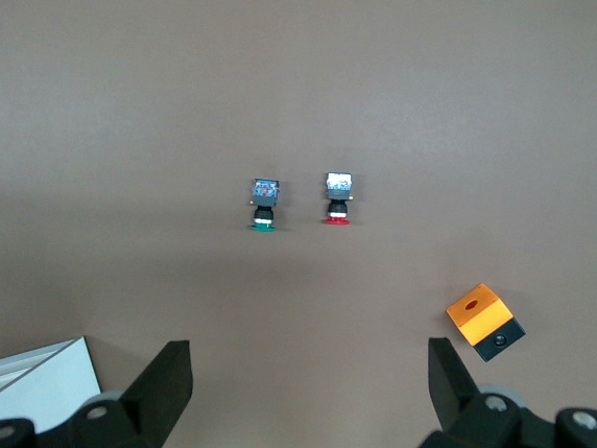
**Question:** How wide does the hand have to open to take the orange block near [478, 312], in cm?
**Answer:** About 7 cm.

